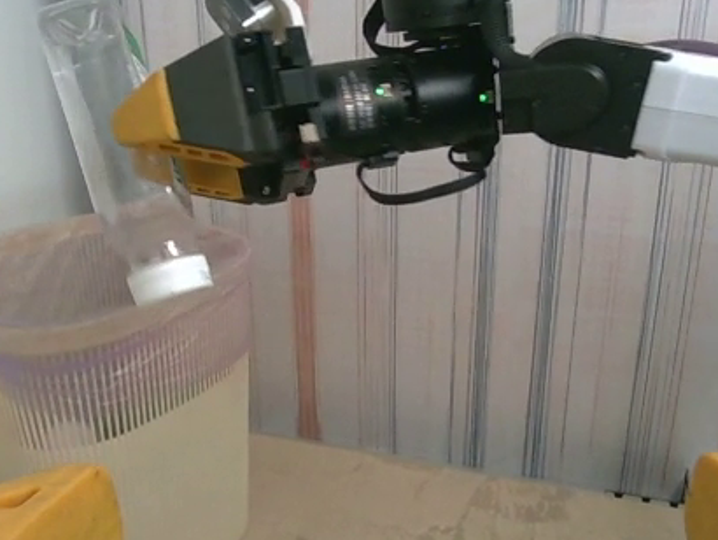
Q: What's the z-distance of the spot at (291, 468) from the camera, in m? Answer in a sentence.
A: The range from the camera to the spot at (291, 468) is 0.809 m.
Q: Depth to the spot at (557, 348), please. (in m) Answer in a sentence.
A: Seen from the camera, the spot at (557, 348) lies at a depth of 0.788 m.
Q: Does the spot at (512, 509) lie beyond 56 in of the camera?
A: No
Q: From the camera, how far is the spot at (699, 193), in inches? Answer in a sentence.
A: In this image, the depth of the spot at (699, 193) is roughly 26.9 in.
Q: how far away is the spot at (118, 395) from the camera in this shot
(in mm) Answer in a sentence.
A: The spot at (118, 395) lies at roughly 520 mm from the camera.
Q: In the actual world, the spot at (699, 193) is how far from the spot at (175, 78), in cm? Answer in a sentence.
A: The distance of the spot at (699, 193) from the spot at (175, 78) is about 56.8 cm.
